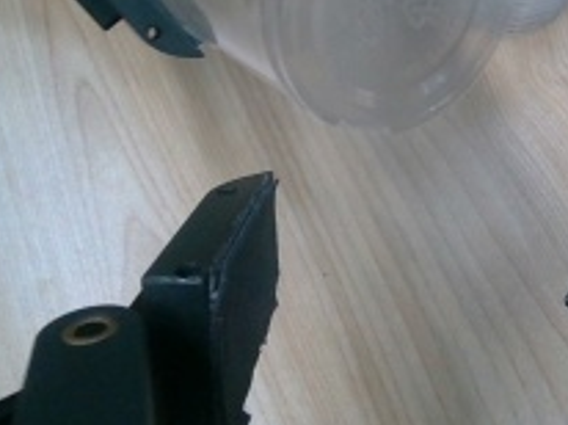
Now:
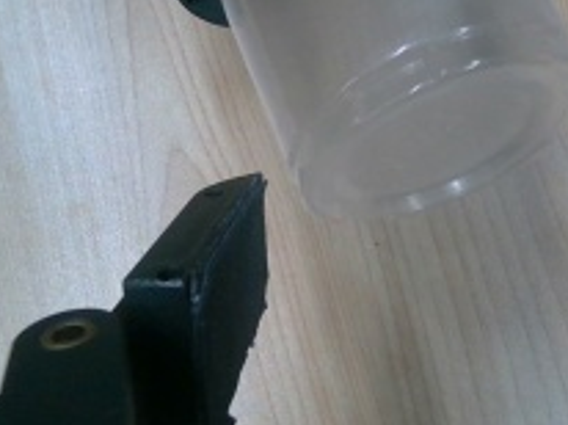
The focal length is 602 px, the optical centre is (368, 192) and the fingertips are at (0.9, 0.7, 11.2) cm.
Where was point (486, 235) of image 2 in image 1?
[425, 253]
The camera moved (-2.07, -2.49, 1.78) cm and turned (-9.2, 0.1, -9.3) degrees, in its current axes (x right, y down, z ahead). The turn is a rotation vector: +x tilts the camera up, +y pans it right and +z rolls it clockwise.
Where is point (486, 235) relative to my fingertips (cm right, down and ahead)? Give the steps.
Match in image 1: (425, 253)
Lens distortion: small
Corrected for the turn = (425, 253) rotated by (9.2, -0.1, 9.3) degrees = (421, 165)
Parallax in y = 165 - 235 = -70 px
Pixels from centre = 165 - 192 = -27 px
Depth = (focal length * move down - pixels from centre * move ahead) / parallax = (602 * (-2.49) - (-27) * 1.78) / (-70) = (-1498.98 - (-48.06)) / (-70) = -1450.92 / (-70) = 20.7 cm
Right of the camera = (x - centre x) * depth / focal length = (486 - 368) * 20.7 / 602 = 4.1 cm
Down from the camera = (y - centre y) * depth / focal length = (235 - 192) * 20.7 / 602 = 1.5 cm
From the fingertips = (right, down, depth) - fingertips = (4.1, 1.5, 20.7) - (0.9, 0.7, 11.2) = (3.2, 0.8, 9.5) cm
If I closed now, would that point be between the fingertips? no
